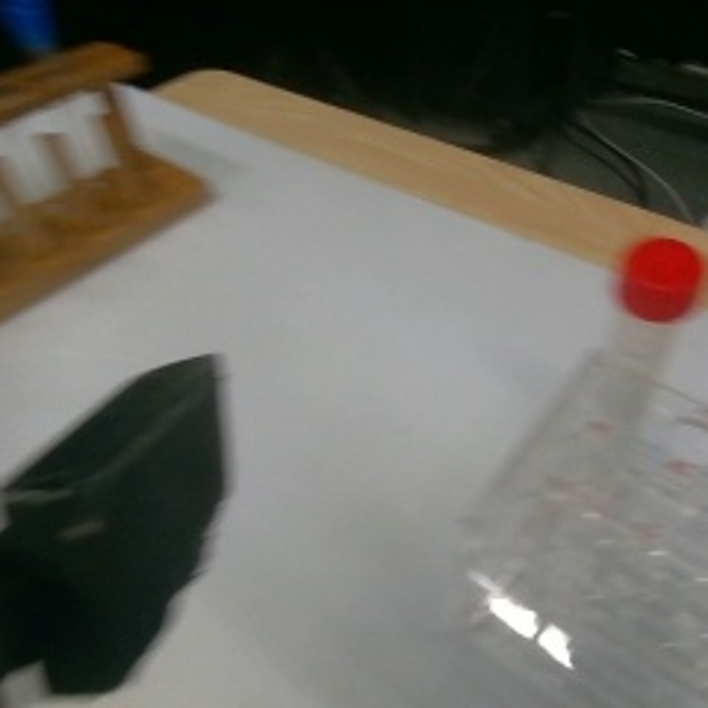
Does nudging the blue cap located at (30, 30) toward the right edge of the picture mean closing in on the red screw cap located at (662, 269) sideways?
Answer:
Yes
In standard pixel coordinates, does the blue cap located at (30, 30) have a larger x-coordinate than the red screw cap located at (662, 269)?
Answer:
No
To touch the blue cap located at (30, 30), would the camera have to travel farther than the red screw cap located at (662, 269) is from it?
Answer:
Yes
Reading the image line by line, starting at the top like a page of text, which of the red screw cap located at (662, 269) or the blue cap located at (30, 30) comes earlier?
Answer:
The blue cap
If a depth map placed the blue cap located at (30, 30) at the distance where the red screw cap located at (662, 269) really is, would the mapped distance for the blue cap located at (30, 30) be too high or too low?
Answer:
Too low
